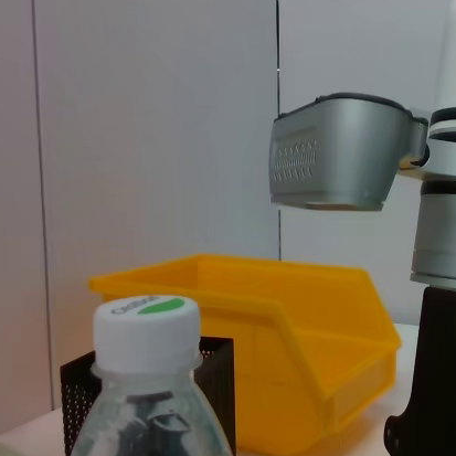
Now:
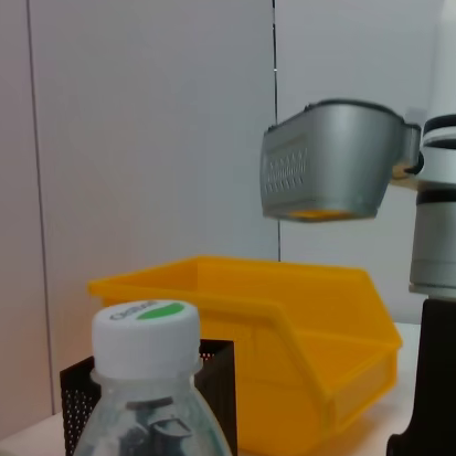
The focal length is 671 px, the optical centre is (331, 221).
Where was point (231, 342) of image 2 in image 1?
[230, 340]
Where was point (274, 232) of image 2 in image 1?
[275, 231]
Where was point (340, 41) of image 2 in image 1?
[343, 41]
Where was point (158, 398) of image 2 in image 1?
[158, 392]
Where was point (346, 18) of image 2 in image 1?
[349, 18]
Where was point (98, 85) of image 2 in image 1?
[102, 82]
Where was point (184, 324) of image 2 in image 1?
[185, 318]
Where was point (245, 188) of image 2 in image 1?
[247, 186]
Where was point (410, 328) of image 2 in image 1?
[409, 329]
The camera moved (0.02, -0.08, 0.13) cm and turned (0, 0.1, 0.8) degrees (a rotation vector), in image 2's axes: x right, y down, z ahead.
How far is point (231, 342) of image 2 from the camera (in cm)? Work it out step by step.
Same point in image 1: (230, 340)
Lens distortion: small
With the camera's turn undone = (230, 340) rotated by (0, -0.1, -0.8) degrees = (230, 341)
Disparity in x = 230 − 231 = -1 px, too small to triangulate
Depth by eye ≈ 40.7 cm
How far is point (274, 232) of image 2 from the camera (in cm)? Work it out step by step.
Same point in image 1: (275, 231)
Lens distortion: small
With the camera's turn undone = (275, 231) rotated by (0, -0.1, -0.8) degrees = (274, 232)
Disparity in x = 274 − 274 = 0 px, too small to triangulate
Depth by eye ≈ 93.2 cm
